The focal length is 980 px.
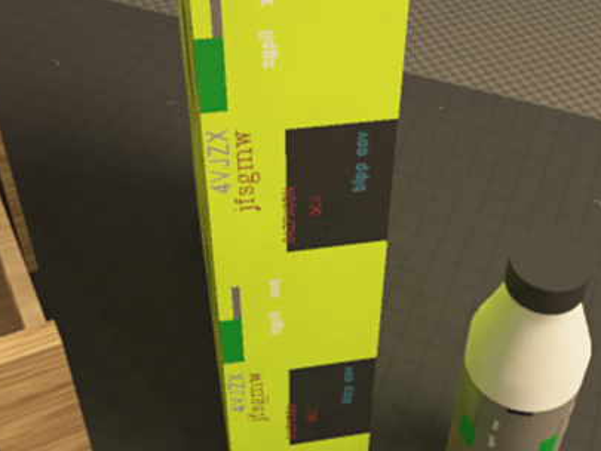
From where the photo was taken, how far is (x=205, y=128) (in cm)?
28.1

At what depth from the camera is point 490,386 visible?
0.37m

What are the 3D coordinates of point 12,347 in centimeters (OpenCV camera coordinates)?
(-10.7, 4.6, 37.2)

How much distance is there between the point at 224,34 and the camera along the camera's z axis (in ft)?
0.85

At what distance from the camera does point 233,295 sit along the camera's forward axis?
335 millimetres

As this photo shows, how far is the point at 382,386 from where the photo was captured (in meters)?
0.49

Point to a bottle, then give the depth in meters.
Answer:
[520,380], 0.361 meters

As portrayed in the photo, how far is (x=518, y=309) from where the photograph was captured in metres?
0.35

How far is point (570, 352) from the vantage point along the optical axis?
1.175ft

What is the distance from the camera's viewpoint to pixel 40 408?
39.6 cm
